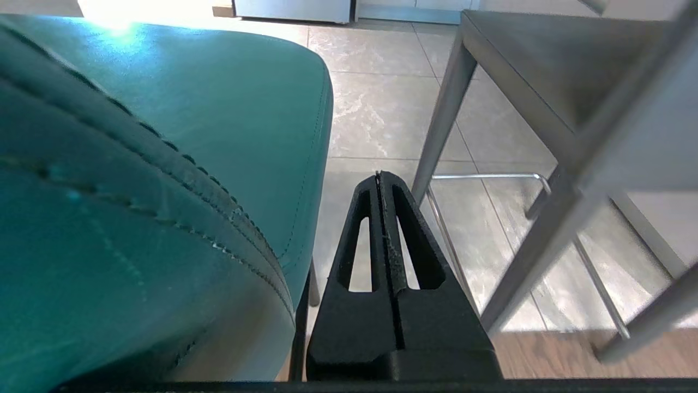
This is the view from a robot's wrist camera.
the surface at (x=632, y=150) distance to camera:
35.7 cm
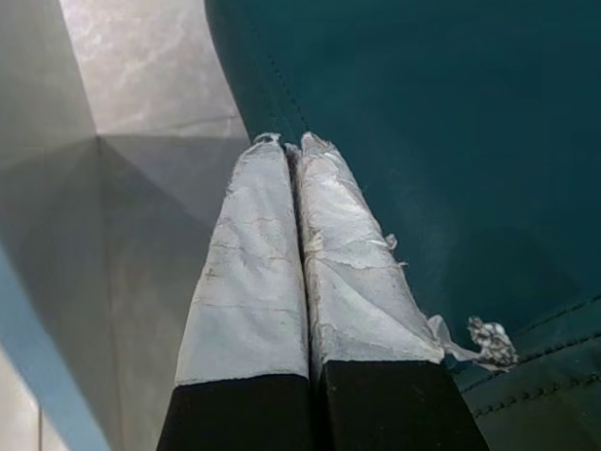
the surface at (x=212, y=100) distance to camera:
125.6 cm
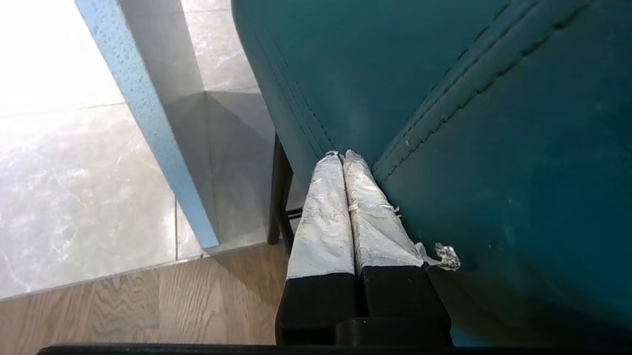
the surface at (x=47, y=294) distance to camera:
69.9 cm
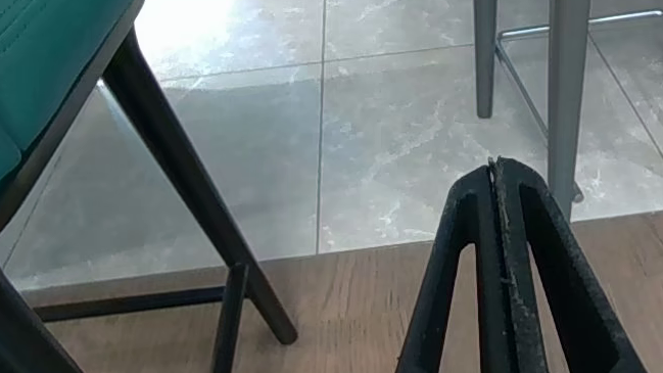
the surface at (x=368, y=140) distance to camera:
133.4 cm
